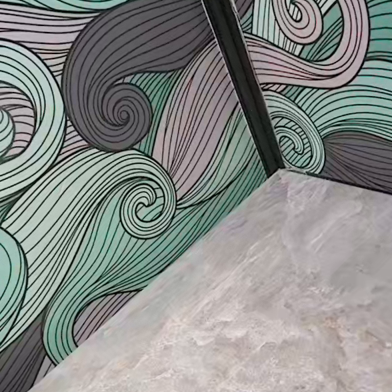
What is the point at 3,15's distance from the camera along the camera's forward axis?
633 mm

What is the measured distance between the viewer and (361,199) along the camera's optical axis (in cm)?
69.0

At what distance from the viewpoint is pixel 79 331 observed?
76.3 centimetres

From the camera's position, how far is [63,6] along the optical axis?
26.38 inches

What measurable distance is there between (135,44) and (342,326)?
497mm

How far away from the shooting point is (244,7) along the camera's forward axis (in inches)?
29.87

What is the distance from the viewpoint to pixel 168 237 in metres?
0.829

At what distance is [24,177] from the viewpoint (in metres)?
0.679

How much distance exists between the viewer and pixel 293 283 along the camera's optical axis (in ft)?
2.001

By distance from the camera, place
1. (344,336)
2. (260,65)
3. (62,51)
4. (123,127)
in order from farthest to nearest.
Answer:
(260,65) → (123,127) → (62,51) → (344,336)

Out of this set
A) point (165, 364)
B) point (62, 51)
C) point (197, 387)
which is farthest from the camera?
point (62, 51)

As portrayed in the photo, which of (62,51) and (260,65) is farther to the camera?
(260,65)

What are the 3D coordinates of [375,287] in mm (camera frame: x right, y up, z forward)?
(221, -108, 544)

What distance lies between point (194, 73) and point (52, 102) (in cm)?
24.6

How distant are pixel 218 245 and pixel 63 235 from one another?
25.5 cm

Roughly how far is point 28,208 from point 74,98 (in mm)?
170

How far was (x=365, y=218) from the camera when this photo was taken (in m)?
0.653

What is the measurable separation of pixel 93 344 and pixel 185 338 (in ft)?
0.555

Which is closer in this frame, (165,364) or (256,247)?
(165,364)

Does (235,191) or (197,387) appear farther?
(235,191)

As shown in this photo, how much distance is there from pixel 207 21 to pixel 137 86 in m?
0.162

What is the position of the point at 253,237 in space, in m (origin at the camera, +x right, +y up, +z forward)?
(0.096, -0.067, 0.733)

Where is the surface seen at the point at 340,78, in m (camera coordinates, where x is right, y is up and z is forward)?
(0.208, 0.153, 0.676)
